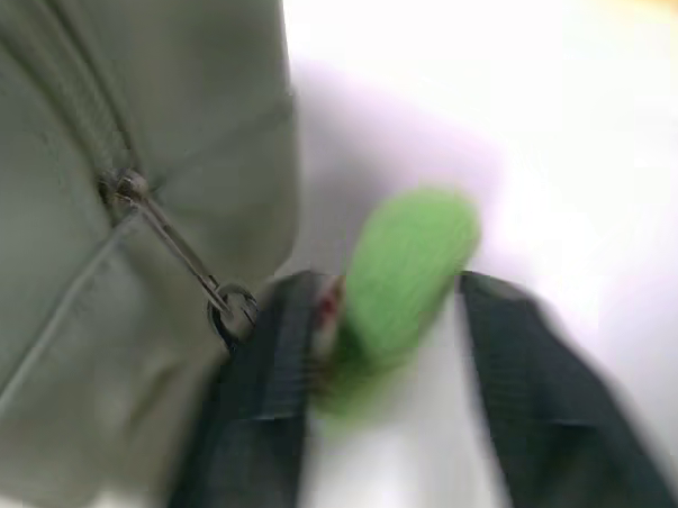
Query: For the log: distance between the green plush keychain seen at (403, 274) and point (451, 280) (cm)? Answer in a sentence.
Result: The distance of the green plush keychain seen at (403, 274) from point (451, 280) is about 1.0 centimeters.
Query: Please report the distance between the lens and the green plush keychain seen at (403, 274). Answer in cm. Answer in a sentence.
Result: In this image, the depth of the green plush keychain seen at (403, 274) is roughly 8.8 centimeters.
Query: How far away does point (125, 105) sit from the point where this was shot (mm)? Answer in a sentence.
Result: From the viewpoint of this photo, point (125, 105) is 75 millimeters away.
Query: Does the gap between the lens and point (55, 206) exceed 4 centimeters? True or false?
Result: true
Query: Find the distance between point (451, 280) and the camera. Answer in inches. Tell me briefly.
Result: The depth of point (451, 280) is 3.5 inches.
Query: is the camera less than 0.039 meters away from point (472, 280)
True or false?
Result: false
